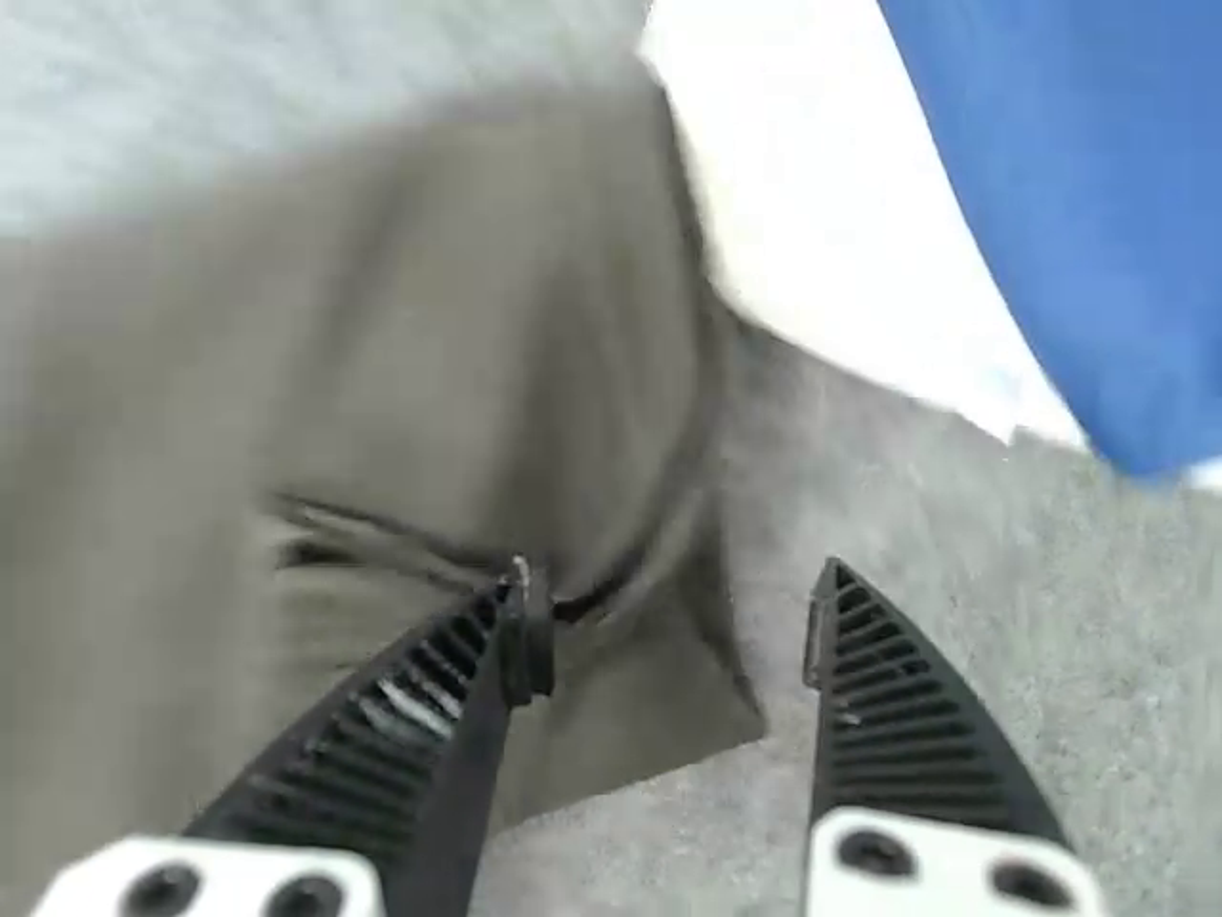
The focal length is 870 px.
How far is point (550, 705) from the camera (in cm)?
18.8
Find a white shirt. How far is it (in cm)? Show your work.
Location: (821, 213)
Opposite edges: (724, 295), (950, 187)
Span in pixels = √((950 − 724)² + (295 − 187)²) = 250 px
Actual span ≈ 4.8 cm
Distance = focal length × actual span / span in pixels = 870 × 4.8 / 250 = 16.7 cm
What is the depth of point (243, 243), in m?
0.174
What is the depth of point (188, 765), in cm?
17.9
